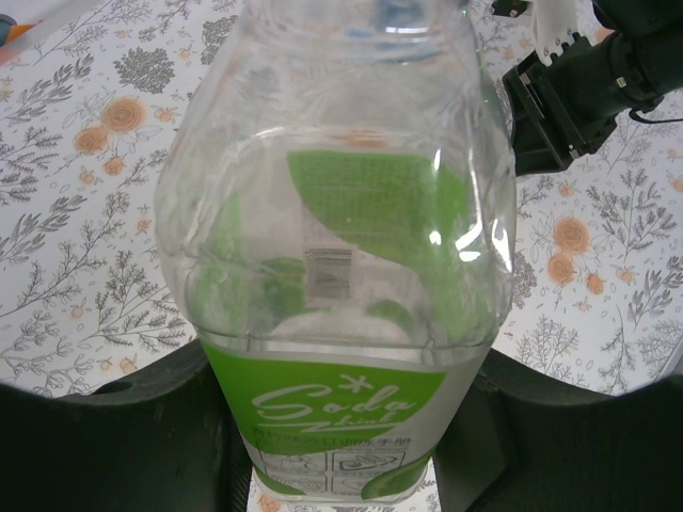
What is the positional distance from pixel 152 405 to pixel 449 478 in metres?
0.072

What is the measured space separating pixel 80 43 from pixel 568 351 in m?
0.599

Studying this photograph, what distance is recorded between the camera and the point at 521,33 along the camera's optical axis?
1.677 feet

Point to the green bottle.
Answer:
(342,267)

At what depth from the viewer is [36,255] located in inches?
15.00

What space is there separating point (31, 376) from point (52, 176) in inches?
7.38

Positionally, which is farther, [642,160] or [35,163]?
[642,160]

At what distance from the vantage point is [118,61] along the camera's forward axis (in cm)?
44.4

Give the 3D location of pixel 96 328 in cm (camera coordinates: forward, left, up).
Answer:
(37.0, 21.5, -6.3)

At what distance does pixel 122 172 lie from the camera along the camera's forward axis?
41.1cm

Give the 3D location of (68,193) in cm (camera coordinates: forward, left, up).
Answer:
(40.0, 25.9, 6.1)

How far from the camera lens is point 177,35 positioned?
46.0 cm

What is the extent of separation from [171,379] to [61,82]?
1.571 ft

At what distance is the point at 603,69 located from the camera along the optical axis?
1.009 ft

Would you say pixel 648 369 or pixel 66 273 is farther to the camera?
pixel 648 369

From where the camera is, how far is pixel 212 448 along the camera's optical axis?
0.089 meters

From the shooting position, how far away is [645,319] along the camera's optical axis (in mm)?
425

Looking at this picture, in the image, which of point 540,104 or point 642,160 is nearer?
point 540,104
